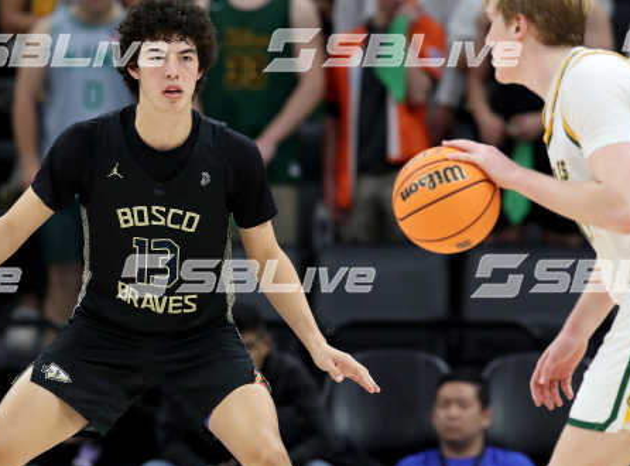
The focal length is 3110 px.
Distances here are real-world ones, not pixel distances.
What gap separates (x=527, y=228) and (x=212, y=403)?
924cm

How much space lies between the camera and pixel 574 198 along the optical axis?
9.01 meters

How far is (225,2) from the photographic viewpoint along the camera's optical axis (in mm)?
18531

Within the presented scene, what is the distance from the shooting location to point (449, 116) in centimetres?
1927

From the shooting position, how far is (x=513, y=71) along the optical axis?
9838 mm

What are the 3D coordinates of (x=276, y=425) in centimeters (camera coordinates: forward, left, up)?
(1052, 13, -65)

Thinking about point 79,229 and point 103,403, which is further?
point 79,229

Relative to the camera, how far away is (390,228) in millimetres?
19246

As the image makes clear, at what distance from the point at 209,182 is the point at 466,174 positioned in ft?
4.92

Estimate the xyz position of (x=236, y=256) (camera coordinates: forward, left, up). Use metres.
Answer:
(18.63, 0.47, -0.14)

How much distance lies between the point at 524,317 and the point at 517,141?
1.06 meters

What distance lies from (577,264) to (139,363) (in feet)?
23.3

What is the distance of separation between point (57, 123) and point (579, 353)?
842 centimetres

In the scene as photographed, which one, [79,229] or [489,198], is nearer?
[489,198]

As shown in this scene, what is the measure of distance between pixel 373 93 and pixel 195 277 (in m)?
8.04

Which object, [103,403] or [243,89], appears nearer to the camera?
[103,403]

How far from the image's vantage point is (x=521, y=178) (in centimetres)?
921

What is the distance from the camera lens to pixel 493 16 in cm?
978

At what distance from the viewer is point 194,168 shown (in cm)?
1086

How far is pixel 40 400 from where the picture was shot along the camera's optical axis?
10.5m

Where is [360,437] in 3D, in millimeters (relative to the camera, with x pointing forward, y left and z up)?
(17609, -260, -1154)
